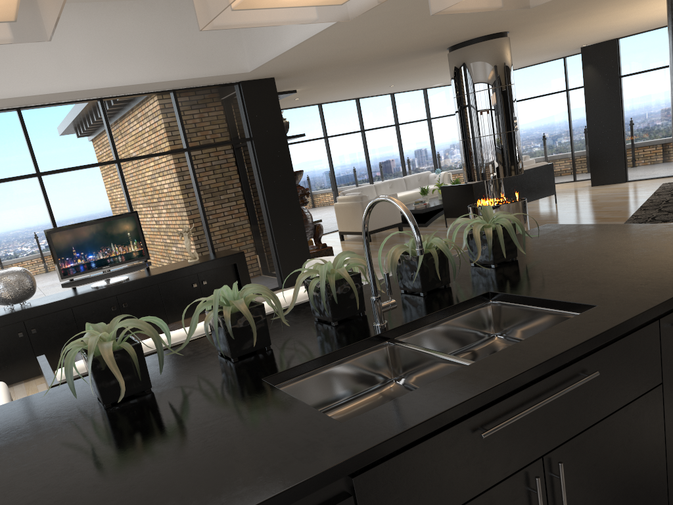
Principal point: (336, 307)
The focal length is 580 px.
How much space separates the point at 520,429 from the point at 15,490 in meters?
1.12

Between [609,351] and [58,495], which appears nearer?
[58,495]

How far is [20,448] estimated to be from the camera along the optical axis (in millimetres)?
1452

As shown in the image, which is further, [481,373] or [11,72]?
[11,72]

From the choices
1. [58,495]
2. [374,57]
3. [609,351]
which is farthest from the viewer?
[374,57]

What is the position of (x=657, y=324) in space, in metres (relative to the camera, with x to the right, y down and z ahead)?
(0.88, 0.04, 1.59)

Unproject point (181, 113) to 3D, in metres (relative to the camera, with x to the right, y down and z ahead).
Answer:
(-1.89, -2.36, 7.05)

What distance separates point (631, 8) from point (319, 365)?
27.3 feet

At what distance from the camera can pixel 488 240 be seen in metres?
2.29

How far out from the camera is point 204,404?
151cm

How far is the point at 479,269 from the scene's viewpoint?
2353mm

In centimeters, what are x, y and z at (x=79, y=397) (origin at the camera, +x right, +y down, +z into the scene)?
(-78, 27, 175)

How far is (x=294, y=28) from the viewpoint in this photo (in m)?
5.74

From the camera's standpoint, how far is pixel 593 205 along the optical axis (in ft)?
32.2

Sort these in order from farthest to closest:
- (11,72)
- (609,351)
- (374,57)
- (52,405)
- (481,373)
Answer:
(374,57) > (11,72) > (52,405) > (609,351) > (481,373)

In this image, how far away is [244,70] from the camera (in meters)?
6.78

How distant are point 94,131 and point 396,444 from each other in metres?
6.59

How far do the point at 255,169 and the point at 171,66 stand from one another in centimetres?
172

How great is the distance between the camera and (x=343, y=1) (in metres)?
1.82

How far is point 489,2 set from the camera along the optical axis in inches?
89.5

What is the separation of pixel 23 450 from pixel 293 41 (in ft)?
17.5

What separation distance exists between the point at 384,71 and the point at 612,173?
560 cm

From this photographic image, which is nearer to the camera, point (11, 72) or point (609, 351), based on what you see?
point (609, 351)
